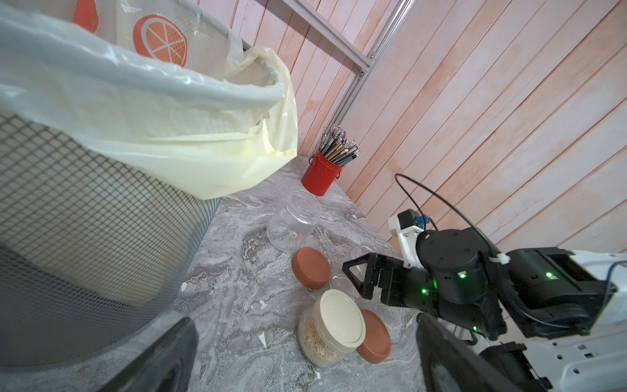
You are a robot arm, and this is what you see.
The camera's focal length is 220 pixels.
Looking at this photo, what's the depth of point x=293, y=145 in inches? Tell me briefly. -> The distance from the camera to point x=293, y=145 is 7.7 inches.
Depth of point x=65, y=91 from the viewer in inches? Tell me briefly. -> The range from the camera to point x=65, y=91 is 2.7 inches.
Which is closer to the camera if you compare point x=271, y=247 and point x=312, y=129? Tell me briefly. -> Of the two, point x=271, y=247 and point x=312, y=129, the one nearest the camera is point x=271, y=247.
